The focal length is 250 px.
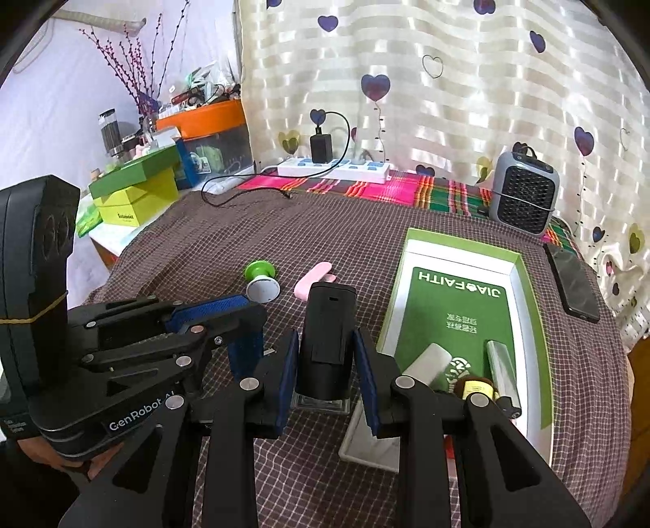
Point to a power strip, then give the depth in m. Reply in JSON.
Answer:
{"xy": [333, 167], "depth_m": 0.497}

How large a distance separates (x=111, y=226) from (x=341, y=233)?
2.049ft

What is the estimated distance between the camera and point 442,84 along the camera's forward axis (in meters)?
0.354

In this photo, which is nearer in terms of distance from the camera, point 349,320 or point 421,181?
point 349,320

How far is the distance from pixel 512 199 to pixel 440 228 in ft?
0.457

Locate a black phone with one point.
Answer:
(573,284)

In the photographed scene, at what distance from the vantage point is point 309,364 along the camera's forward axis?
0.354ft

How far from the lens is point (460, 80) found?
0.335 meters

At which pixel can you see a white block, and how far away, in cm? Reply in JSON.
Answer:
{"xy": [429, 362], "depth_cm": 15.3}

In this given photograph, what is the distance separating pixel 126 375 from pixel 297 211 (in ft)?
1.183

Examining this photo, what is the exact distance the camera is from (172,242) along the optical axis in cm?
36.8

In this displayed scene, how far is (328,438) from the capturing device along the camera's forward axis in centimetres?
14.8

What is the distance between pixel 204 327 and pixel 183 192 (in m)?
0.603

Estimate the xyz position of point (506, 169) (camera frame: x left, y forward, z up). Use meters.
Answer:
(-0.282, 0.285, 0.158)

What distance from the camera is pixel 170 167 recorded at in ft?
1.605

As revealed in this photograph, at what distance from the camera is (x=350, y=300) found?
5.02 inches

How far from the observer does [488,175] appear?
439 mm

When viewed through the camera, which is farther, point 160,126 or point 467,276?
point 160,126

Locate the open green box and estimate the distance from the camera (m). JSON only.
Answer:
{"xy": [532, 309], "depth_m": 0.174}

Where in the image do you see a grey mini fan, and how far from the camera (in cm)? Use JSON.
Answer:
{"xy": [524, 195], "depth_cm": 28.3}

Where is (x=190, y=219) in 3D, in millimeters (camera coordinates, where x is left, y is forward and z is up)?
(255, 423, 102)

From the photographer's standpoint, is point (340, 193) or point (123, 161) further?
point (123, 161)

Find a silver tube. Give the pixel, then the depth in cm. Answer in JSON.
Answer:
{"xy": [502, 366], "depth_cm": 15.0}
